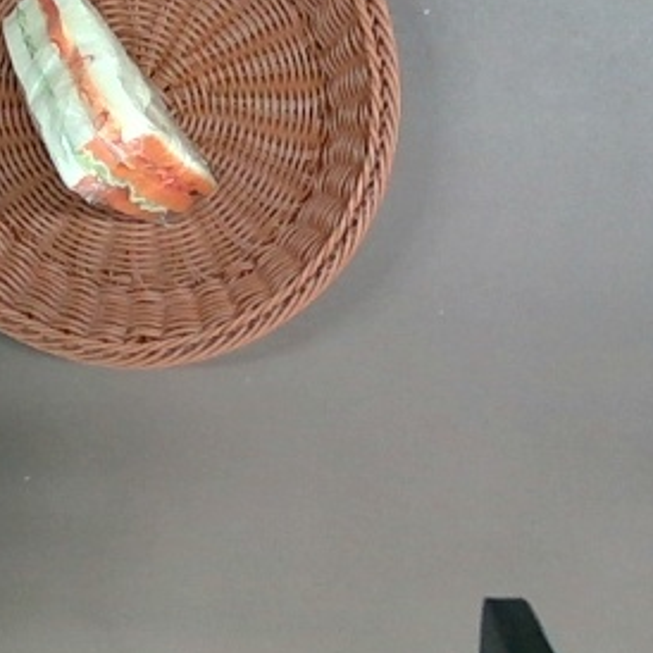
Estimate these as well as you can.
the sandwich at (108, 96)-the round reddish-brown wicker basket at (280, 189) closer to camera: the sandwich
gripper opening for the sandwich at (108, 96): 6.1 cm
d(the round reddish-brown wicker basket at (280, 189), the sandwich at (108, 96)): 13.5 cm
